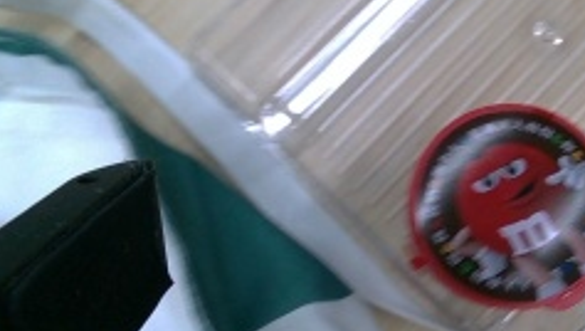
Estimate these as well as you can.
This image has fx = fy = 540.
[request] Quick one: depth of point (x=25, y=87)?
[reply] It's about 22.5 centimeters away.
[request] Tell me if point (x=213, y=221) is beyond 10 centimeters from the camera. Yes or no?
[reply] yes
[request] Which sits closer to the camera, point (x=149, y=80) or point (x=1, y=159), in this frame?
[reply] Point (x=1, y=159) sits closer.
[request] Tell me the distance between the camera and point (x=403, y=8).
[reply] That's 25.7 centimeters.
[request] Find the distance between point (x=11, y=164) and the camera.
[reply] About 23.1 centimeters from the camera.
[request] please estimate depth for point (x=280, y=184)
[reply] Estimated at 25.0 centimeters.
[request] Between point (x=11, y=164) and point (x=213, y=221), what's the distance?
[reply] I'd say 8.4 centimeters.
